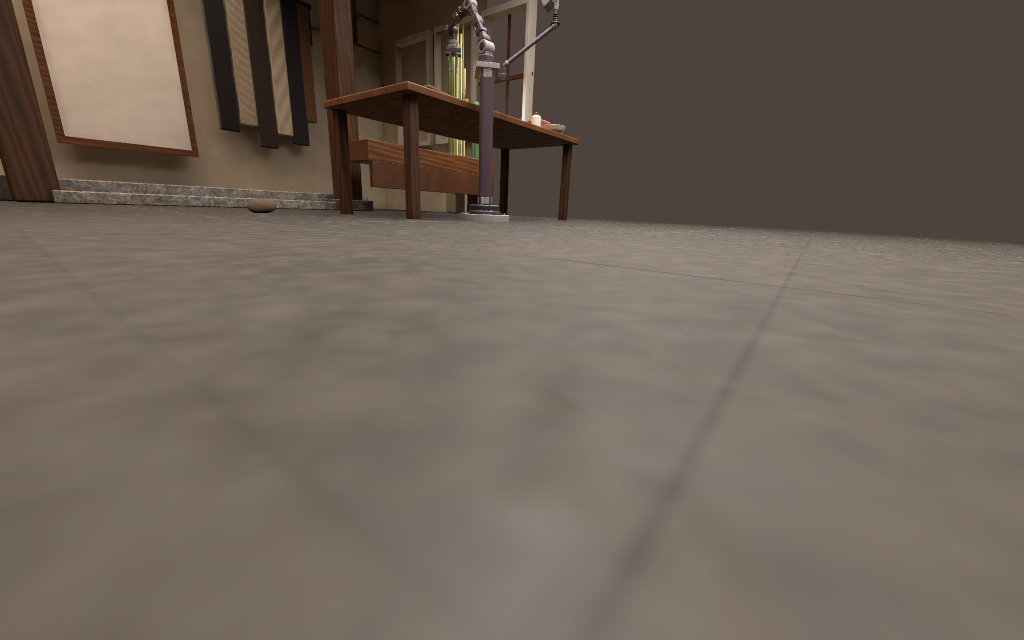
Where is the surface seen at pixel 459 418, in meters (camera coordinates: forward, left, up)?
(0.169, 0.023, -0.043)

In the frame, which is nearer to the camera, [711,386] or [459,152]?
[711,386]

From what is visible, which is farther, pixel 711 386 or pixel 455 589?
pixel 711 386

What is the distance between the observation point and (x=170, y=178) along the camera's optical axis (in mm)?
5029

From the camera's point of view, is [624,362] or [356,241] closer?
[624,362]

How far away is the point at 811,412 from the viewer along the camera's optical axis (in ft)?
0.61

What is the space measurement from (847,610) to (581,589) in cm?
6.2

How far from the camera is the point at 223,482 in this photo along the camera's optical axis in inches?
4.94

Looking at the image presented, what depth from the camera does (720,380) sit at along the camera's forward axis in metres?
0.22

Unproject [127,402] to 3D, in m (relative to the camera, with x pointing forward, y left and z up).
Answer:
(0.171, 0.168, -0.036)

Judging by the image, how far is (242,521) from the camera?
11.1cm

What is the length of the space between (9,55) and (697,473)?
4.51m

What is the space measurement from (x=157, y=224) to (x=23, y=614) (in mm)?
1528

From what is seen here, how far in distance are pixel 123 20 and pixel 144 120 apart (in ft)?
3.25

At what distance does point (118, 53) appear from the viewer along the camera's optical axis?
4303mm

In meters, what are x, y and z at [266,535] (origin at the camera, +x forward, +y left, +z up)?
(0.106, 0.067, -0.058)

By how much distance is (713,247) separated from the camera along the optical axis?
1205 mm

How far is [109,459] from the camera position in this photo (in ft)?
0.44

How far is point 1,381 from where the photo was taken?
18.5 centimetres

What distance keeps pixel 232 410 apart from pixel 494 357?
0.432ft

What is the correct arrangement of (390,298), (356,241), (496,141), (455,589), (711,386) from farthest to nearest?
1. (496,141)
2. (356,241)
3. (390,298)
4. (711,386)
5. (455,589)

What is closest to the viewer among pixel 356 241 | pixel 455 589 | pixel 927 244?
pixel 455 589

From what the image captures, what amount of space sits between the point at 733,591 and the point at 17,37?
4.55m
